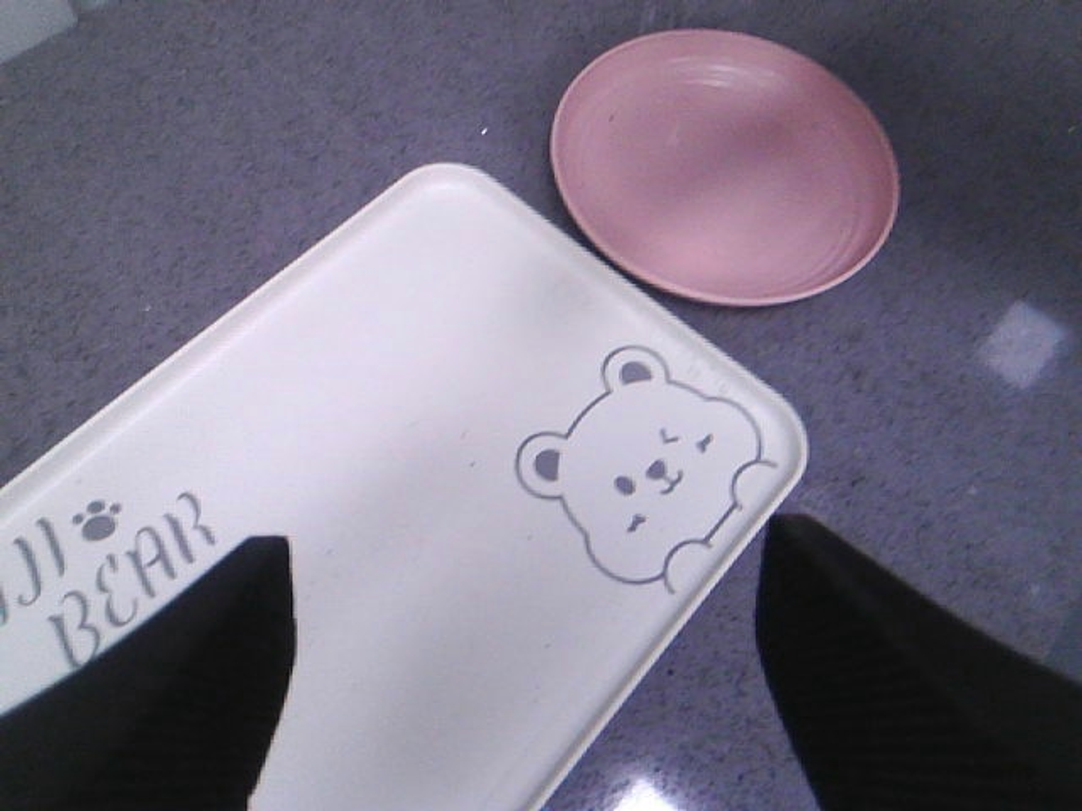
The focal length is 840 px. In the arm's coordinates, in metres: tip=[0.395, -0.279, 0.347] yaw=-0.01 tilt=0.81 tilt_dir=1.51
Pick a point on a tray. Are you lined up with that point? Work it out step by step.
Tray: at (509, 468)
Spot straight below the gripper: (475, 694)
Offset right in the image ≈ 0.014 m
Offset up in the image ≈ 0.104 m
Image right, in the arm's axes = (cos(yaw), sin(yaw)) = (cos(-0.01), sin(-0.01)) = (1.000, -0.010)
Image up, in the arm's axes = (-sin(yaw), cos(yaw)) = (0.010, 1.000)
Move = offset right * image right + offset up * image up = 0.014 * (1.000, -0.010) + 0.104 * (0.010, 1.000) = (0.015, 0.104) m
New position = tip + move = (0.395, -0.279) + (0.015, 0.104) = (0.410, -0.175) m
Distance to move = sqrt(0.015^2 + 0.104^2) = 0.105 m
Lined up (within 0.02 m)? 0.105 >= 0.02, so no
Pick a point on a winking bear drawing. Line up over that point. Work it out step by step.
Winking bear drawing: at (644, 468)
Spot straight below the gripper: (475, 694)
Offset right in the image ≈ 0.082 m
Offset up in the image ≈ 0.106 m
Image right, in the arm's axes = (cos(yaw), sin(yaw)) = (cos(-0.01), sin(-0.01)) = (1.000, -0.010)
Image up, in the arm's axes = (-sin(yaw), cos(yaw)) = (0.010, 1.000)
Move = offset right * image right + offset up * image up = 0.082 * (1.000, -0.010) + 0.106 * (0.010, 1.000) = (0.083, 0.105) m
New position = tip + move = (0.395, -0.279) + (0.083, 0.105) = (0.478, -0.174) m
Distance to move = sqrt(0.083^2 + 0.105^2) = 0.134 m
Lined up already (within 0.02 m)? 0.134 >= 0.02, so no
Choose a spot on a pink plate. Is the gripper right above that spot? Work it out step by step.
Pink plate: at (719, 164)
Spot straight below the gripper: (475, 694)
Offset right in the image ≈ 0.140 m
Offset up in the image ≈ 0.300 m
Image right, in the arm's axes = (cos(yaw), sin(yaw)) = (cos(-0.01), sin(-0.01)) = (1.000, -0.010)
Image up, in the arm's axes = (-sin(yaw), cos(yaw)) = (0.010, 1.000)
Move = offset right * image right + offset up * image up = 0.140 * (1.000, -0.010) + 0.300 * (0.010, 1.000) = (0.143, 0.299) m
New position = tip + move = (0.395, -0.279) + (0.143, 0.299) = (0.538, 0.020) m
Distance to move = sqrt(0.143^2 + 0.299^2) = 0.331 m
Lined up (within 0.02 m)? 0.331 >= 0.02, so no
